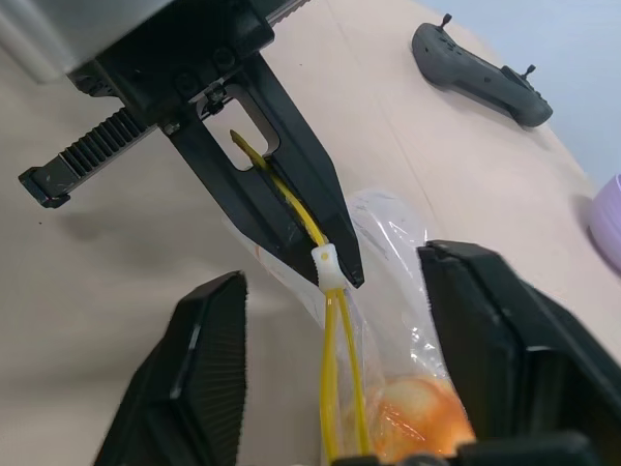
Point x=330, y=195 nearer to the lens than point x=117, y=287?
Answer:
yep
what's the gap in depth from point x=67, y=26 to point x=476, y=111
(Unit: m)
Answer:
0.419
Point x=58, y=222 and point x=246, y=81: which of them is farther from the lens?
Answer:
point x=58, y=222
